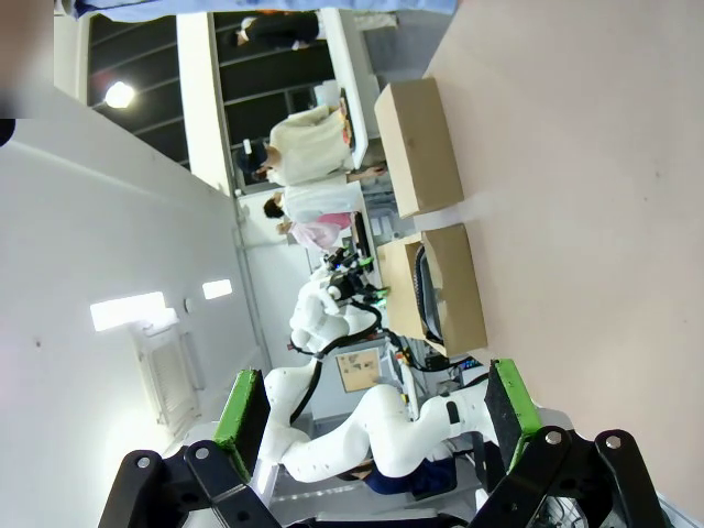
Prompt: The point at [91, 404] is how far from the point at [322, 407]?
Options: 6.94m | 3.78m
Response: 3.78m

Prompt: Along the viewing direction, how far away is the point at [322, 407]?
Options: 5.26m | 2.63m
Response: 5.26m

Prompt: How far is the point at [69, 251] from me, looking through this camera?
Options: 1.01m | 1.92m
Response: 1.92m

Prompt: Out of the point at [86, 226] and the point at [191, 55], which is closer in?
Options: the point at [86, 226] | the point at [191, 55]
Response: the point at [86, 226]

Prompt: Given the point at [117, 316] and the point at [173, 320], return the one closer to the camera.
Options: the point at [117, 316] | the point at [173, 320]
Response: the point at [117, 316]

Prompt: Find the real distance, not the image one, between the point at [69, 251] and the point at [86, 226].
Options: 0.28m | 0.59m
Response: 0.28m

